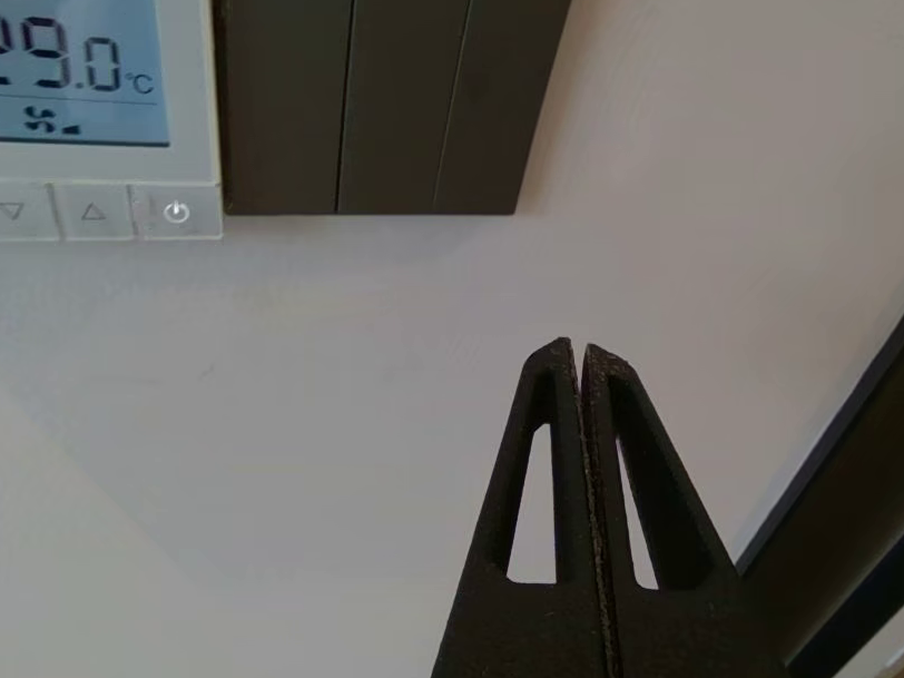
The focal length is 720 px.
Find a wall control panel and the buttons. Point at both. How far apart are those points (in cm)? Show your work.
Wall control panel: pixel (10, 102), depth ≈ 15.0 cm
Buttons: pixel (10, 213), depth ≈ 16.4 cm
Offset across the image ≈ 2.2 cm
Depth offset = 16.4 - 15.0 = 1.4 cm
Distance = sqrt(offset across the image^2 + depth offset^2) = sqrt(2.2^2 + 1.4^2) = 2.6 cm
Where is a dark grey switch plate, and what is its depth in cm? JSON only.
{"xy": [391, 90], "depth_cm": 18.1}
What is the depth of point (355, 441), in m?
0.276
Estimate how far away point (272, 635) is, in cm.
34.2
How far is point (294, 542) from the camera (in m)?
0.303
